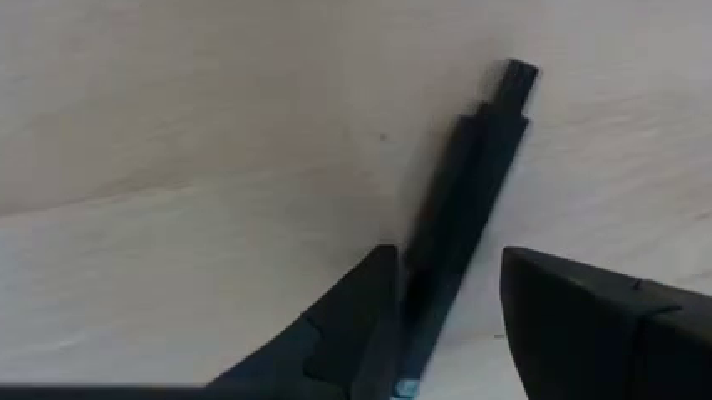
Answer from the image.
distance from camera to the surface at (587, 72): 10.1 centimeters.
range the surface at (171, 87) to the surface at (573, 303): 7.1 centimeters.
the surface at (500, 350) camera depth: 12.2 centimeters.
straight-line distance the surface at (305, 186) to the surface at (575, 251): 6.0 centimeters.
